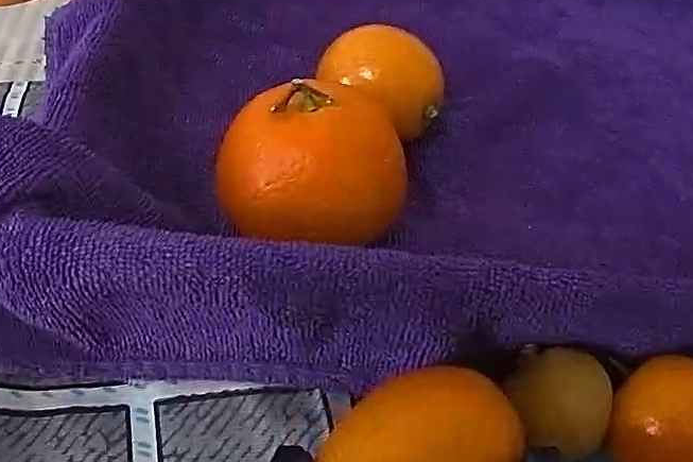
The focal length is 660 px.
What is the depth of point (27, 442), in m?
0.115
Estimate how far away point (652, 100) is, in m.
0.223
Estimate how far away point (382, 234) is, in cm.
14.4
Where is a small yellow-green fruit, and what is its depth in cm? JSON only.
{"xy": [560, 401], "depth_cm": 12.7}
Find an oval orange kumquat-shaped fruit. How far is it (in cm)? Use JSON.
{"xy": [417, 457], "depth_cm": 10.6}
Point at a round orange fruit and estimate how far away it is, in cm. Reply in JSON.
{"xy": [677, 428], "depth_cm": 12.3}
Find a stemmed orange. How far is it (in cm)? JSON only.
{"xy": [311, 163], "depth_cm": 12.8}
